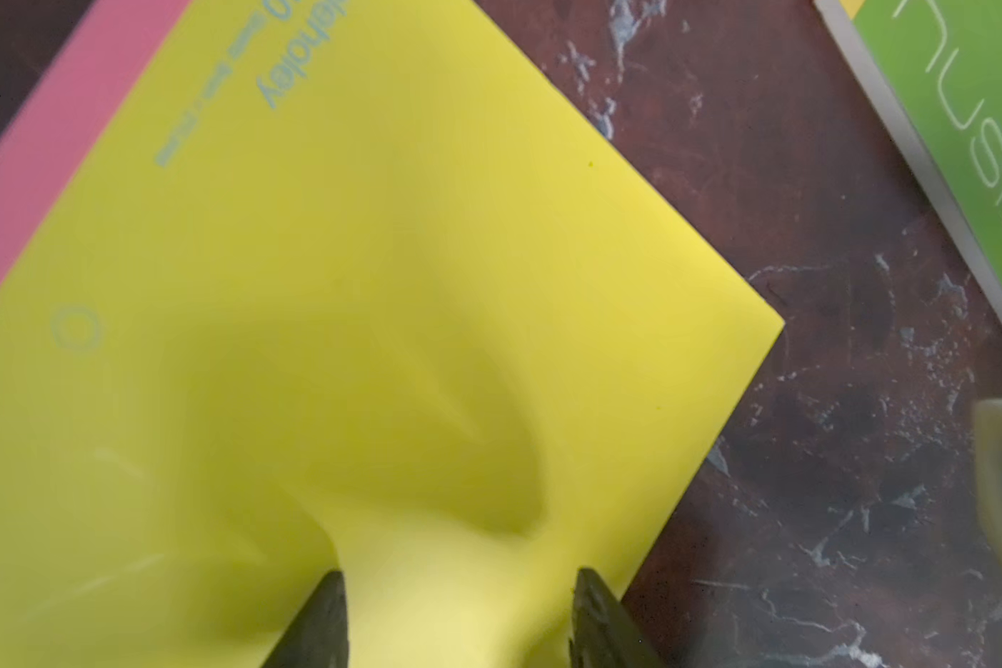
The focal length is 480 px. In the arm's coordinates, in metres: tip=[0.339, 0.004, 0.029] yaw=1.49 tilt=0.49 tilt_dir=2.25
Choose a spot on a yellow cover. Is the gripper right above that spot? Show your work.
Yellow cover: at (369, 226)
Spot straight below the gripper: (444, 560)
Gap right in the picture ~ -0.013 m
Gap up in the picture ~ 0.066 m
Picture right, in the arm's axes = (cos(yaw), sin(yaw)) = (cos(1.49), sin(1.49)) = (0.081, 0.997)
Picture up, in the arm's axes = (-sin(yaw), cos(yaw)) = (-0.997, 0.081)
Move = gap right * picture right + gap up * picture up = -0.013 * (0.081, 0.997) + 0.066 * (-0.997, 0.081) = (-0.067, -0.008) m
Goal = tip + move = (0.339, 0.004) + (-0.067, -0.008) = (0.272, -0.004) m
Length of the move = sqrt((-0.067)**2 + (-0.008)**2) = 0.067 m
Lined up (within 0.02 m)? 0.067 >= 0.02, so no
